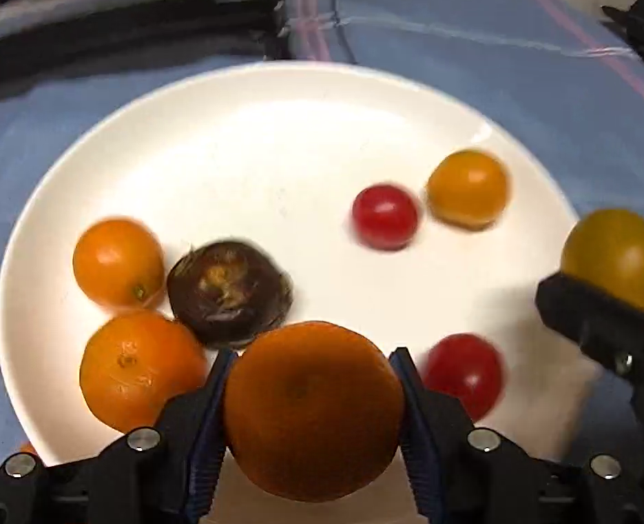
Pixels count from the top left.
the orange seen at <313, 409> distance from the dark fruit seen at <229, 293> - 7 cm.
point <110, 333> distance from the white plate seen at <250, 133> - 15 cm.
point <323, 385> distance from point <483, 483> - 4 cm.
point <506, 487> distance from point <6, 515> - 9 cm.
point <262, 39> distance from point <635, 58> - 45 cm.
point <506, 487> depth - 6 cm.
